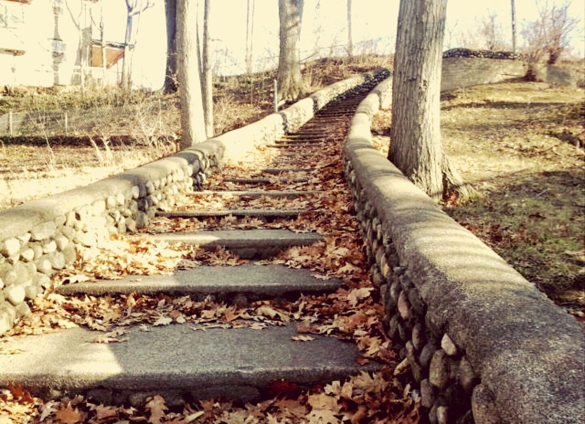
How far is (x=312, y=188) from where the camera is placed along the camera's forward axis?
24.8ft

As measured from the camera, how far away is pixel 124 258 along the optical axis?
15.3 feet

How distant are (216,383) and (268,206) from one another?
3821 millimetres

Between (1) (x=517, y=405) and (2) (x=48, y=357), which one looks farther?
(2) (x=48, y=357)

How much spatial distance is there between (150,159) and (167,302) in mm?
6766

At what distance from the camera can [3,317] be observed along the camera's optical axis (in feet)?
11.3

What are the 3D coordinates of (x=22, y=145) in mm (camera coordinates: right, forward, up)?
(-9530, 18141, 2332)

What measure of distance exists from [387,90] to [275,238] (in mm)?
14840

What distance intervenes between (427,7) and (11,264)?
212 inches

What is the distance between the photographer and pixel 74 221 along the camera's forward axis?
4.42 meters

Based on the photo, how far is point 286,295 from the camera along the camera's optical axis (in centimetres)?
411

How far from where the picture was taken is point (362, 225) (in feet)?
16.9

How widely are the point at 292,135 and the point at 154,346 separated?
35.7 ft

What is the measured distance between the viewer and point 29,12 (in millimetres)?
31109

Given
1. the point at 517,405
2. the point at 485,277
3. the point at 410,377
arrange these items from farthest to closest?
the point at 410,377, the point at 485,277, the point at 517,405

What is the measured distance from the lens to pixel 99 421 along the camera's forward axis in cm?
276

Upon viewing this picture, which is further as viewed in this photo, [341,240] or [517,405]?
[341,240]

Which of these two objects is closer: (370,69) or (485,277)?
(485,277)

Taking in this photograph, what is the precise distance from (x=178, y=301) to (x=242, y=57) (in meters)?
32.7

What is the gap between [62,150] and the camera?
16797 mm

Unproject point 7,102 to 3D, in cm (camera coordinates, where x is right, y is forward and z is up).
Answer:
(-1314, 2369, 505)

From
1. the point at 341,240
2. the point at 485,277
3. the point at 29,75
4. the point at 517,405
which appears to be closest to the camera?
the point at 517,405

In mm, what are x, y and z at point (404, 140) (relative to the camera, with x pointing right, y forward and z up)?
(1443, 6633, 918)
